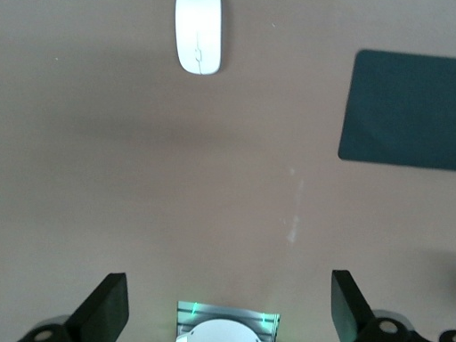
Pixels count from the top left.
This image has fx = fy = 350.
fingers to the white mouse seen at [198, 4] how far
14.6in
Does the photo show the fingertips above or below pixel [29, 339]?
above
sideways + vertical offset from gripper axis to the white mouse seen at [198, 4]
left 2.4in and up 8.6in
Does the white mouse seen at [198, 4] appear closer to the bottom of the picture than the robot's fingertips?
no
